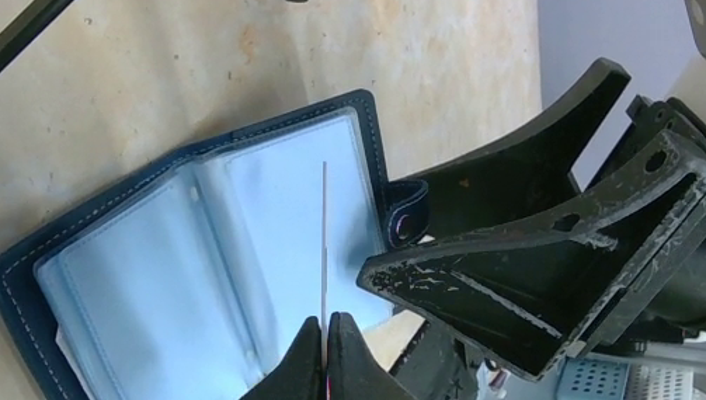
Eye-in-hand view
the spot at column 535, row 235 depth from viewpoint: 21.1 cm
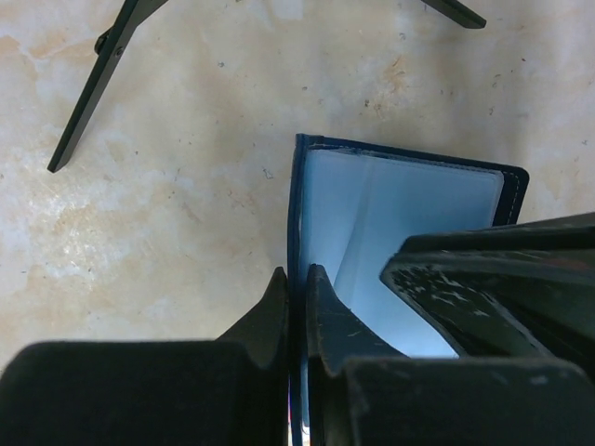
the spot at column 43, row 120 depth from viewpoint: 16.3 cm
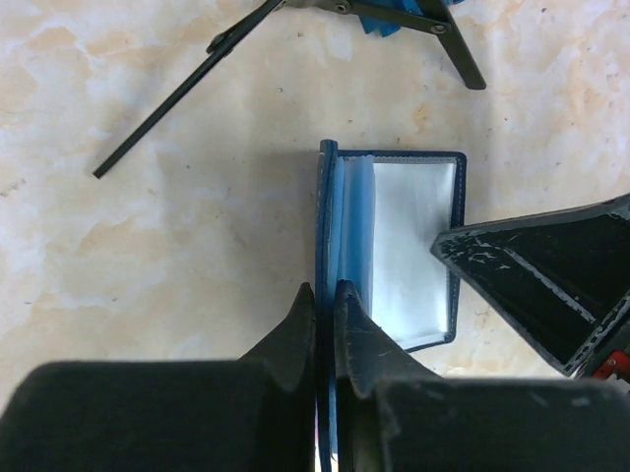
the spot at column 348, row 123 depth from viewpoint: 19.9 cm
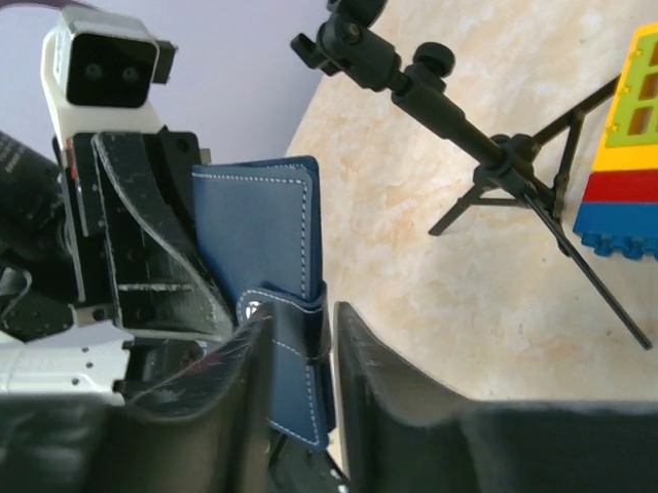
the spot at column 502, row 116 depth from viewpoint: 38.2 cm
